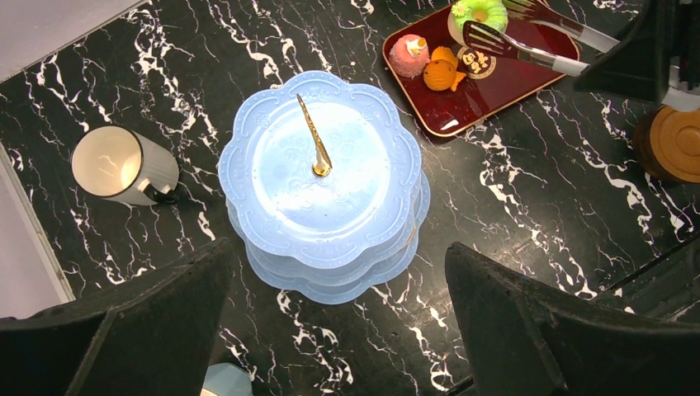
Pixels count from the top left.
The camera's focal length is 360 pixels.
Question: Sideways distance, fingertips to the pink toy cake?
A) left: 9.1 centimeters
B) right: 9.1 centimeters
Answer: B)

Question: Does the dark red tray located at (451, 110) appear on the left or right relative to the tool tip?
A) left
B) right
Answer: B)

Question: What is the forward (approach-axis) distance from the jaw tips to the dark red tray?
A) 33.4 centimeters
B) 54.6 centimeters
C) 89.2 centimeters
Answer: A)

Question: find the forward offset of the pink toy cake from the fingertips along the gripper's axis
A) 25.3 centimeters
B) 83.8 centimeters
C) 37.7 centimeters
D) 56.2 centimeters
Answer: C)

